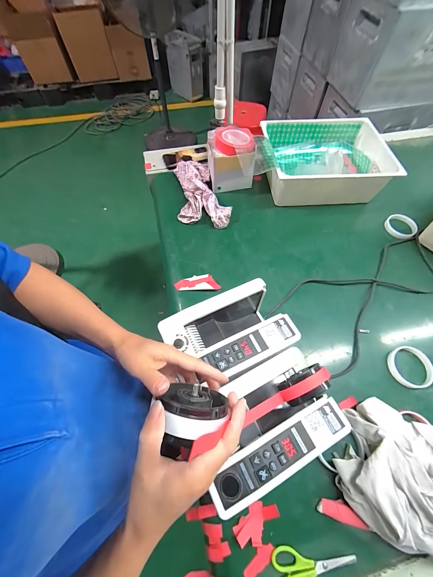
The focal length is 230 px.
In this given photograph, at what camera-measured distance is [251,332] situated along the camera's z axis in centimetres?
38.3

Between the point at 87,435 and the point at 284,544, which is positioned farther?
the point at 284,544

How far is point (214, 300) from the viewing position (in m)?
0.411

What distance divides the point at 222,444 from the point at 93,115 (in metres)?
2.893

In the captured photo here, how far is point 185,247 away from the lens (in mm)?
636

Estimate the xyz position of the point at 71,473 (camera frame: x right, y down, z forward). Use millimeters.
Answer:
(-116, 148, 185)

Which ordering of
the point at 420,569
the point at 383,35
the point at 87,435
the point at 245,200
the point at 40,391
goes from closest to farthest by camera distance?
1. the point at 40,391
2. the point at 87,435
3. the point at 420,569
4. the point at 245,200
5. the point at 383,35

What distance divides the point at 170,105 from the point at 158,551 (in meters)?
3.254

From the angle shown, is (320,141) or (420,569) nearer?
(420,569)

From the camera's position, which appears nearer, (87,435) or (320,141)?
(87,435)

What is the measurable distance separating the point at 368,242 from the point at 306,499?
2.066ft

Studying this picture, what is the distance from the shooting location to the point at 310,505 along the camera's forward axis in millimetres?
392

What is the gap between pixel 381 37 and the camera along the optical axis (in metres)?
0.896

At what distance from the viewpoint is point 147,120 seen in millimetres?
2245

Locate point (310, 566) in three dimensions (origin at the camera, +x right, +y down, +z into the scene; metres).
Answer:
(0.143, 0.426, 0.355)

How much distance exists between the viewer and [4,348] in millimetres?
180

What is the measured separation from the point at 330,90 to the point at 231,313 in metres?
1.416

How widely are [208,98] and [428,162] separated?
214.0 cm

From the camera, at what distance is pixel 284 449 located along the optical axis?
308 mm

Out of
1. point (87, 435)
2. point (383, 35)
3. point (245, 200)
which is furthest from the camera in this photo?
point (383, 35)

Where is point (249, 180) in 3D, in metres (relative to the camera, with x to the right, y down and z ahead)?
(0.103, -0.335, 0.718)

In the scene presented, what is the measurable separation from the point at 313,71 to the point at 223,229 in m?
1.371

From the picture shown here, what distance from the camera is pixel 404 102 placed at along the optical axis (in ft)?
3.575
